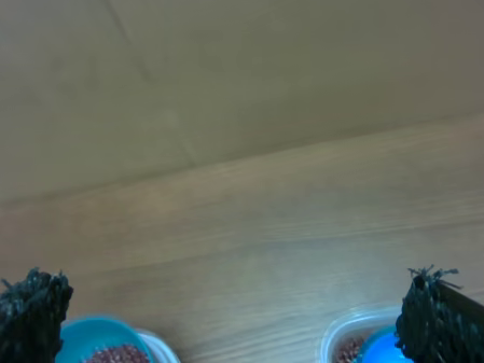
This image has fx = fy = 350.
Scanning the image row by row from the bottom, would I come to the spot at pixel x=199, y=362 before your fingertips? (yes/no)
Yes.

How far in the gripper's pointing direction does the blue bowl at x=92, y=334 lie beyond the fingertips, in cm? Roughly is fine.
20cm.

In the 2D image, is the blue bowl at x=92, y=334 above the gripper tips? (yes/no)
No.

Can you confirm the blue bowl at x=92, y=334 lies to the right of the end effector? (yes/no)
No.

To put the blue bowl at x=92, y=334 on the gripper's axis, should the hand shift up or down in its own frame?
Down.

